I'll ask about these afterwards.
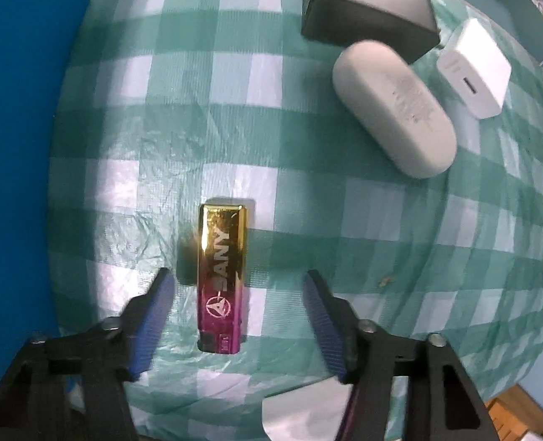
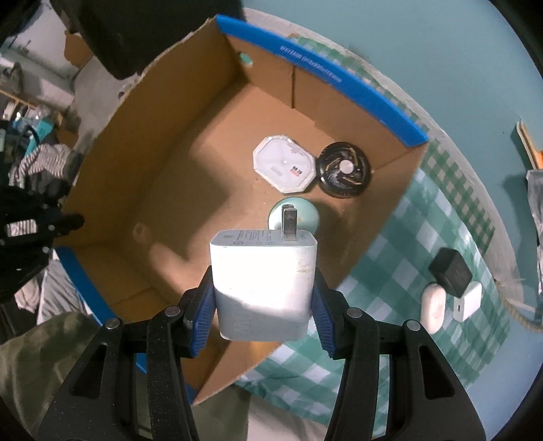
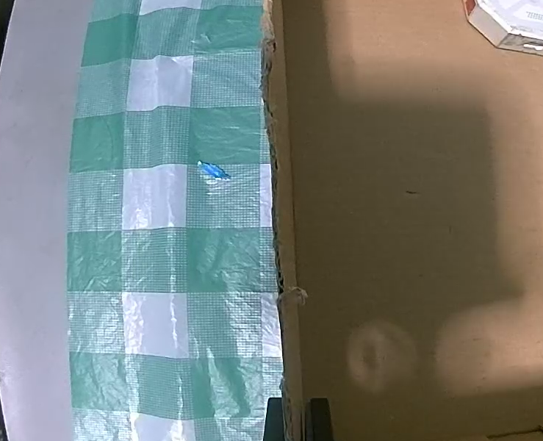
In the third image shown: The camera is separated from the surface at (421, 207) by 20.4 centimetres.
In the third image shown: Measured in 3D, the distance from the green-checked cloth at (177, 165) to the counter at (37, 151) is 8.1 centimetres.
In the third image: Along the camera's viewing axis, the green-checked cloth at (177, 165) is 21.2 centimetres out.
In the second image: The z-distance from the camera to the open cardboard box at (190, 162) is 24.3 centimetres.
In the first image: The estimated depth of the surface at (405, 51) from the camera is 9.9 centimetres.
